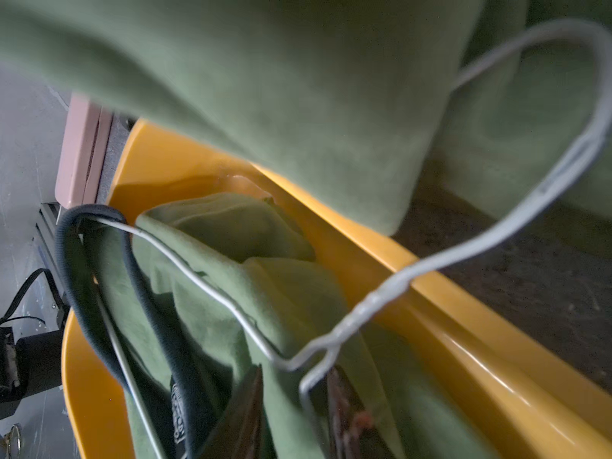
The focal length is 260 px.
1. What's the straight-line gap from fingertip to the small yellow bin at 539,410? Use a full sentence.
From the end effector fingertips to the small yellow bin at 539,410 it is 10 centimetres.
